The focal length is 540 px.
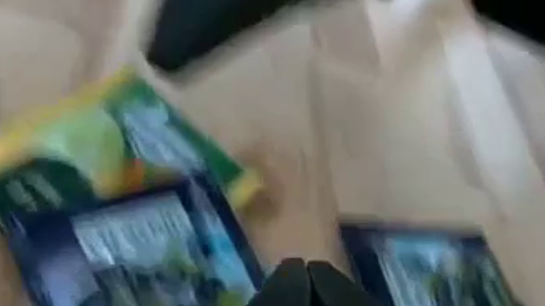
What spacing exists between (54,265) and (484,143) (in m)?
0.215

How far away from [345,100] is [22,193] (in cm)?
15.0

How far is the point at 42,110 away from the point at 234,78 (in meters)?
0.081

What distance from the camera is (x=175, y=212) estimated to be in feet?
0.525

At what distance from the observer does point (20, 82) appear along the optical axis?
0.181 meters

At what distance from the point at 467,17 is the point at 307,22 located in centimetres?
15.2

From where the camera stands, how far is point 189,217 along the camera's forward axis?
0.527 feet

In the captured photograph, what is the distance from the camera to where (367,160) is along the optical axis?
8.90 inches

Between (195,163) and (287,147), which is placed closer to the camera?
(195,163)

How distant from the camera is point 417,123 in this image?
0.261m

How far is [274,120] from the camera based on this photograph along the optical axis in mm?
220

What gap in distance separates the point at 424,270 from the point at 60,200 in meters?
0.122

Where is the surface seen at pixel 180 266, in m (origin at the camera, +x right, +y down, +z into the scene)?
(-0.026, 0.032, 0.148)

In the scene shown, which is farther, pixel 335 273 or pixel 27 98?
pixel 27 98

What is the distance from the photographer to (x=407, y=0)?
1.173 ft

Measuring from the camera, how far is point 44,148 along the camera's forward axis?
15.9 centimetres

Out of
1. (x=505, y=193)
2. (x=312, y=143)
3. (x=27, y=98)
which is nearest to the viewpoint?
(x=27, y=98)

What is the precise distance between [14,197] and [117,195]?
27mm

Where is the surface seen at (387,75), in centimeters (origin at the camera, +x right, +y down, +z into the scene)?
(5.9, -3.9, 28.1)

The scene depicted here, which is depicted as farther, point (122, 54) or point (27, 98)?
point (122, 54)

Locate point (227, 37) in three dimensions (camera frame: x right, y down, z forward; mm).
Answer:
(-11, -28, 132)

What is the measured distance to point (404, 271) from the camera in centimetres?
18.4

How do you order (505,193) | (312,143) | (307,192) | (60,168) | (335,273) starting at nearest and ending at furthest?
(335,273), (60,168), (307,192), (312,143), (505,193)
